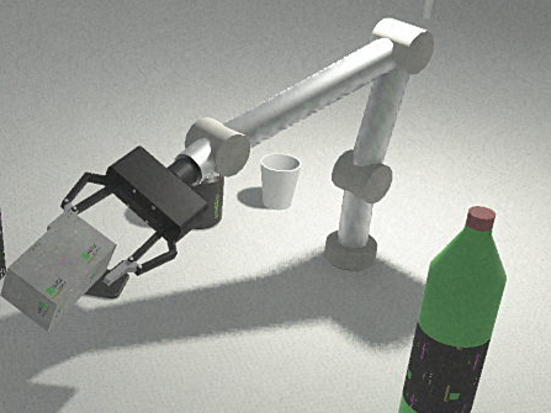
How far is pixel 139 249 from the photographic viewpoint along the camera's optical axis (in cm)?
111.7

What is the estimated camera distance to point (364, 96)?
2164 millimetres

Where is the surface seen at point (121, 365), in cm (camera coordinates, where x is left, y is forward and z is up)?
(21.3, 120.8, -22.0)

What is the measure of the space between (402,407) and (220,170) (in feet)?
1.336

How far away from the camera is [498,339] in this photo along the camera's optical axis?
134.3 cm

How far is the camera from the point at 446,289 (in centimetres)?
103.1

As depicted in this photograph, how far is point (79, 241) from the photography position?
1.061m

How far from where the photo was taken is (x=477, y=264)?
1020 mm

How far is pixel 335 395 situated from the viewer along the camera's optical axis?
47.10 inches

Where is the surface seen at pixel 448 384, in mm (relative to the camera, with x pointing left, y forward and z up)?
(-207, 1084, -214)

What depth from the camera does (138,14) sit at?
2.613 metres

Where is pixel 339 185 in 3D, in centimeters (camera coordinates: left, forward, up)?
(-10.1, 144.0, 3.3)

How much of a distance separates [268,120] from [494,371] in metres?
0.478

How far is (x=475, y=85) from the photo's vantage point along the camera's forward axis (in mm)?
2283

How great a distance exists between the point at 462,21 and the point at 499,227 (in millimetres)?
1262
